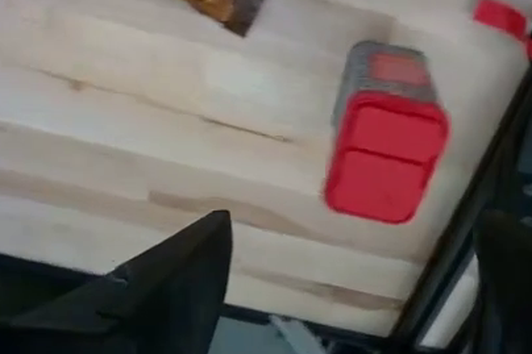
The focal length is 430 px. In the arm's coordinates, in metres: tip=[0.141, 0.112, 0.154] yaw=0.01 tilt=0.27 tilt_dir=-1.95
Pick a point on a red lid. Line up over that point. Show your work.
Red lid: pixel (394, 129)
Spot straight below the gripper: (371, 77)
Offset right in the image ≈ 0.011 m
Offset up in the image ≈ -0.018 m
Image right, in the arm's axes = (cos(yaw), sin(yaw)) = (cos(0.01), sin(0.01)) = (1.000, 0.010)
Image up, in the arm's axes = (-sin(yaw), cos(yaw)) = (-0.010, 1.000)
Move = offset right × image right + offset up × image up = 0.011 × (1.000, 0.010) + (-0.018) × (-0.010, 1.000) = (0.011, -0.018) m
Target = tip + move = (0.141, 0.112) + (0.011, -0.018) = (0.152, 0.094) m
Length of the move = √(0.011² + (-0.018)²) = 0.021 m
Lined up before moving (within 0.02 m)? 0.021 ≥ 0.02, so no
